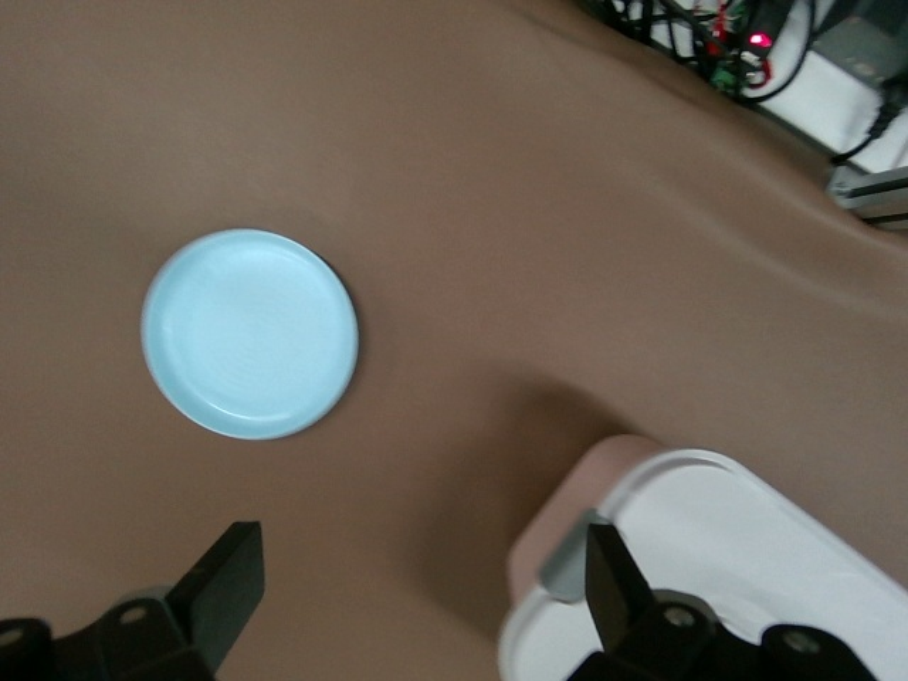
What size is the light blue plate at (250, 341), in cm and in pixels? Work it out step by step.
True span ≈ 18.7 cm
Edges: (142, 334), (356, 334)
Span in the image = 356 − 142 = 214 px
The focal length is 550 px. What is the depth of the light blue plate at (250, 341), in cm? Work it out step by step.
Distance = focal length × true span ÷ span in the image = 550 × 18.7 ÷ 214 = 48.1 cm
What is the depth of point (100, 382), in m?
0.499
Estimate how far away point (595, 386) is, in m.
0.528
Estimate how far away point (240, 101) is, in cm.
47.8
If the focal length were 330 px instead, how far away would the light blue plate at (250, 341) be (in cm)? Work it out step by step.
Distance = focal length × true span ÷ span in the image = 330 × 18.7 ÷ 214 = 28.8 cm
